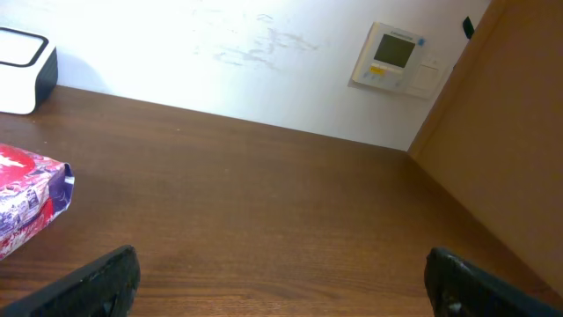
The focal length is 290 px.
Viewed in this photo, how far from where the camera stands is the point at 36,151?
36.1 cm

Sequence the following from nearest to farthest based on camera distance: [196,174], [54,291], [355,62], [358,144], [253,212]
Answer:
[54,291], [253,212], [196,174], [355,62], [358,144]

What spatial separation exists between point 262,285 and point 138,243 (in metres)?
0.13

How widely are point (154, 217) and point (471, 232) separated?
519mm

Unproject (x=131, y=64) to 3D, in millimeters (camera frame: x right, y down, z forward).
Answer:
(-280, -176, 539)

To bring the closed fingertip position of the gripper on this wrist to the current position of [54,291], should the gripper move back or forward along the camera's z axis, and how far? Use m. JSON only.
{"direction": "back", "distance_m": 0.030}

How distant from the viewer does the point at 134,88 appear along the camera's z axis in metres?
0.56

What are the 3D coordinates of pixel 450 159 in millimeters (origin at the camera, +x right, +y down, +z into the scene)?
(389, 5, 642)

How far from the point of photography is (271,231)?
35.7cm

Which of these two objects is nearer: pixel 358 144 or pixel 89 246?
pixel 89 246

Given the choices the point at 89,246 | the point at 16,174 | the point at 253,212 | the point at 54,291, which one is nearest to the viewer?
the point at 54,291

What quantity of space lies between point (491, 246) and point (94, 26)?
2.573ft

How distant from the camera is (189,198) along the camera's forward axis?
0.37m

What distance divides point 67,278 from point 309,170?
46.4 centimetres

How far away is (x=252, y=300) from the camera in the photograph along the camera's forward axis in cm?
27.0

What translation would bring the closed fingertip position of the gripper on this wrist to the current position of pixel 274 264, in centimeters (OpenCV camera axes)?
(-0.5, 8.3, 21.9)

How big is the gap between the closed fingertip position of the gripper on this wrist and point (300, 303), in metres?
0.22

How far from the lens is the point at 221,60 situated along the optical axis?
1.860ft

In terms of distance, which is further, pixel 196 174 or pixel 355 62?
pixel 355 62

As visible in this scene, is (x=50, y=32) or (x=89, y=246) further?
(x=50, y=32)

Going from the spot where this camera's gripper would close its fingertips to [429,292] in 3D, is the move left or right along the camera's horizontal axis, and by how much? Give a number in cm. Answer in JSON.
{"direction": "right", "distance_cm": 4.9}

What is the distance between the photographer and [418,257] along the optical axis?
398 millimetres

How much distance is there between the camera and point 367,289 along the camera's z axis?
322 millimetres

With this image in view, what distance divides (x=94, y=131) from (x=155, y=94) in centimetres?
17.0

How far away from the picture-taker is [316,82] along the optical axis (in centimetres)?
62.7

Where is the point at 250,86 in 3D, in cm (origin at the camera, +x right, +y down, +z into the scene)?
(-6.1, -14.9, 60.4)

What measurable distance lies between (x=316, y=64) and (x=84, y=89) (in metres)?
0.46
